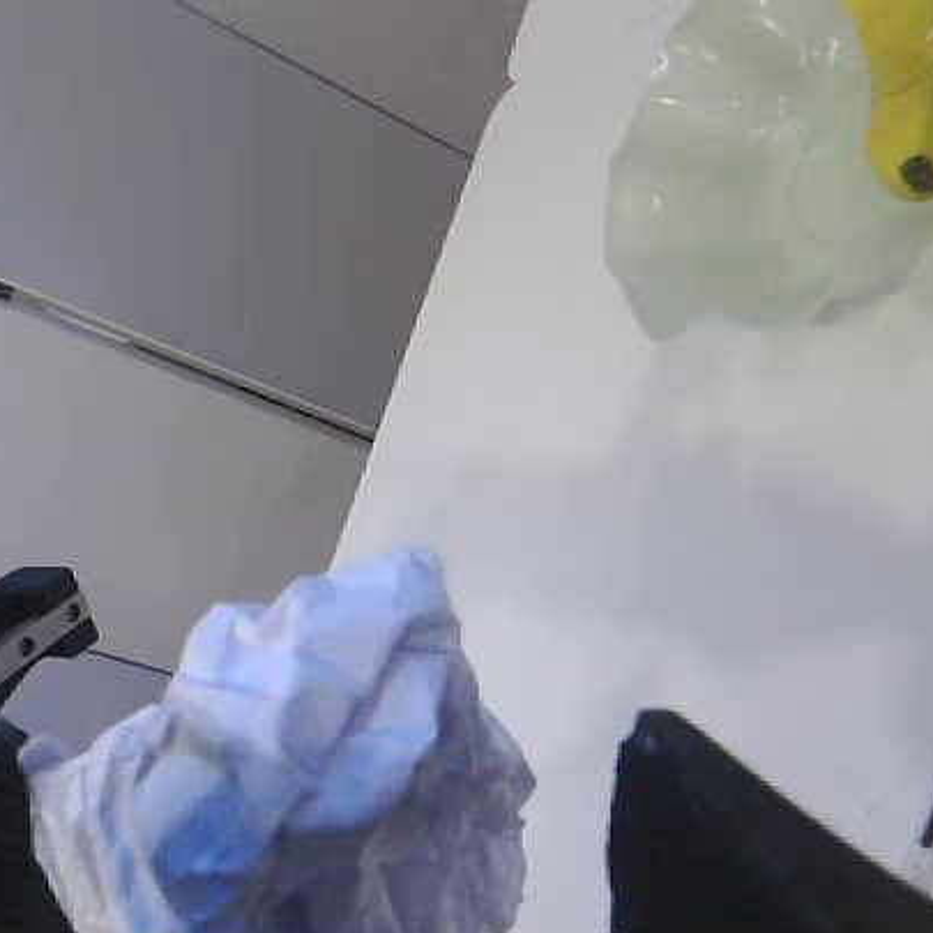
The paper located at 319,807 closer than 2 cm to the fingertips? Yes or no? Yes.
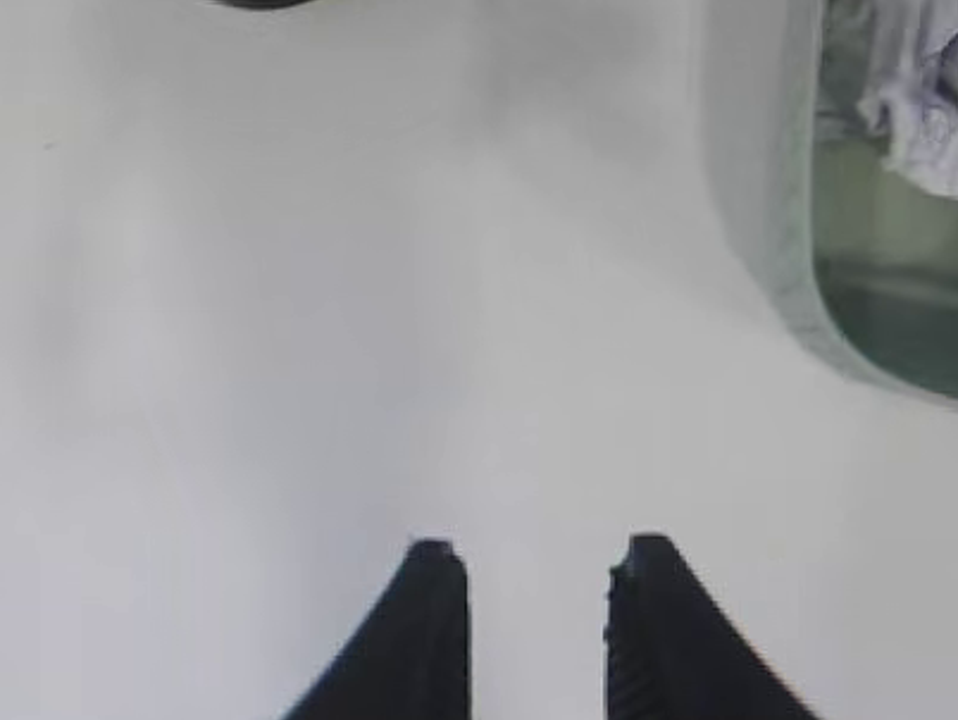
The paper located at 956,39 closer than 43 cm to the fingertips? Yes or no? Yes.
